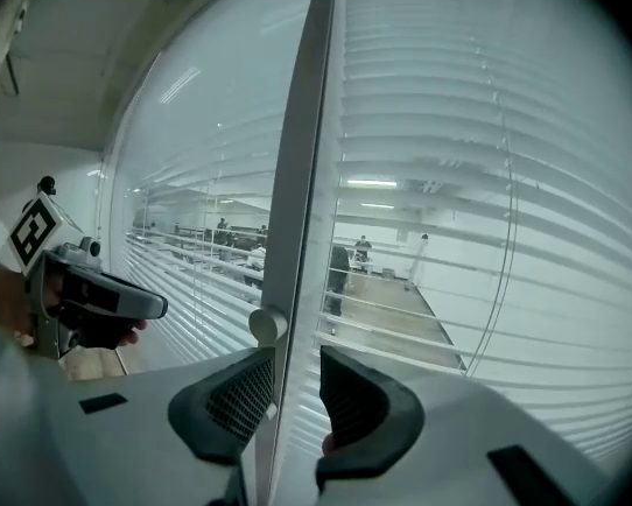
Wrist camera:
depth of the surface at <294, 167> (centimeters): 14
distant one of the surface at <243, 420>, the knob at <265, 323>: knob at <265, 323>
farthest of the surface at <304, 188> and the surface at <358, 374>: surface at <304, 188>
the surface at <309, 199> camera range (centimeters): 14
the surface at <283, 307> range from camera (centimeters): 14
